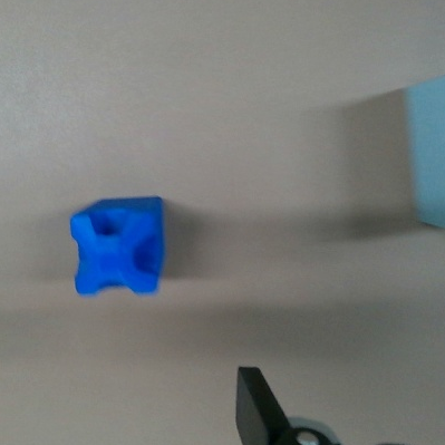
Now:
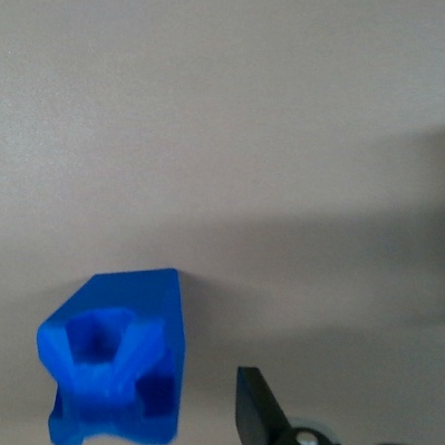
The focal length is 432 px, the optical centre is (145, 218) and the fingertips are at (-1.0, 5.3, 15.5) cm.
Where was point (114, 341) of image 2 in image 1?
[120, 225]
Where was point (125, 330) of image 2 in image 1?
[127, 219]
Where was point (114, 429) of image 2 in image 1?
[119, 280]
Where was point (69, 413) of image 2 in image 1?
[92, 265]
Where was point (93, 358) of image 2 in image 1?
[107, 233]
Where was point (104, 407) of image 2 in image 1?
[114, 262]
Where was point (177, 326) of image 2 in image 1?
[161, 228]
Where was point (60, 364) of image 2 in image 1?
[86, 236]
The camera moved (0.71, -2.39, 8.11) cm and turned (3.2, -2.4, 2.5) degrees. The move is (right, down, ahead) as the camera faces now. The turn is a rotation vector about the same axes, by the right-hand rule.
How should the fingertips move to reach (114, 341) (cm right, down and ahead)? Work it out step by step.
In image 1: (120, 225)
Lens distortion: small
Without the rotation = (120, 225) rotated by (-3.2, 2.4, -2.5) degrees = (139, 250)
Shift in y = 250 - 341 = -91 px
Pixels from centre = 250 - 218 = 32 px
Depth = (focal length × move down - pixels from centre × move ahead) / shift = (432 × (-2.39) - 32 × 8.11) / (-91) = (-1032.48 - 259.52) / (-91) = -1292 / (-91) = 14.2 cm
Right of the camera = (x - centre x) × depth / focal length = (114 - 145) × 14.2 / 432 = -1.0 cm
Down from the camera = (y - centre y) × depth / focal length = (341 - 218) × 14.2 / 432 = 4.0 cm
From the fingertips = (right, down, depth) - fingertips = (-1.0, 4.0, 14.2) - (-1.0, 5.3, 15.5) = (0.0, -1.3, -1.3) cm
Between the fingers? maybe
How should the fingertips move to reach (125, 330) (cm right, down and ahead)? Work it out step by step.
In image 1: (127, 219)
Lens distortion: small
Without the rotation = (127, 219) rotated by (-3.2, 2.4, -2.5) degrees = (146, 244)
Shift in y = 244 - 330 = -86 px
Pixels from centre = 244 - 218 = 26 px
Depth = (focal length × move down - pixels from centre × move ahead) / shift = (432 × (-2.39) - 26 × 8.11) / (-86) = (-1032.48 - 210.86) / (-86) = -1243.34 / (-86) = 14.5 cm
Right of the camera = (x - centre x) × depth / focal length = (125 - 145) × 14.5 / 432 = -0.7 cm
Down from the camera = (y - centre y) × depth / focal length = (330 - 218) × 14.5 / 432 = 3.8 cm
From the fingertips = (right, down, depth) - fingertips = (-0.7, 3.8, 14.5) - (-1.0, 5.3, 15.5) = (0.3, -1.5, -1.0) cm
Between the fingers? maybe
